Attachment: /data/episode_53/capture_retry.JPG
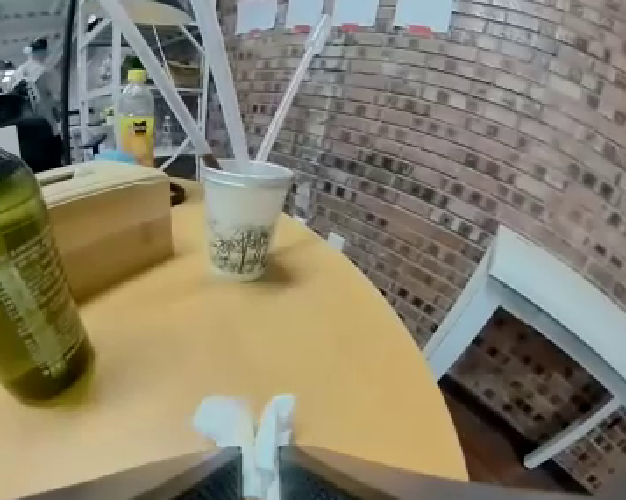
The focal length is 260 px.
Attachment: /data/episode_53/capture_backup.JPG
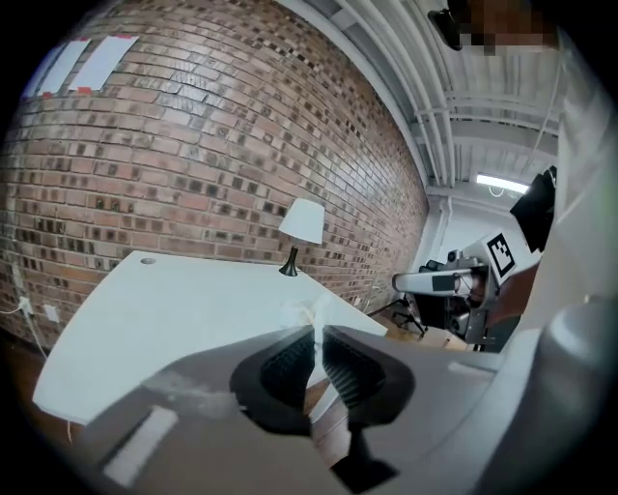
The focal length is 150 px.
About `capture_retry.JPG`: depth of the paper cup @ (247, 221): 21.2 centimeters.
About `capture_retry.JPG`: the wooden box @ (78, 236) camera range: 15.1 centimeters.
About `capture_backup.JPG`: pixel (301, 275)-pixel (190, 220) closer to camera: Pixel (190, 220).
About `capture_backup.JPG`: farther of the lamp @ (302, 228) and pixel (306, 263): Pixel (306, 263).
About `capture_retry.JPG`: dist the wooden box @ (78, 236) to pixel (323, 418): 21.4 centimeters.
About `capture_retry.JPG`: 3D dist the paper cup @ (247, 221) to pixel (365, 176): 110.0 centimeters.
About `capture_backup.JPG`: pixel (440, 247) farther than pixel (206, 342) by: 222.3 centimeters.
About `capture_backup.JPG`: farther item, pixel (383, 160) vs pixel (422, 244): Pixel (422, 244).
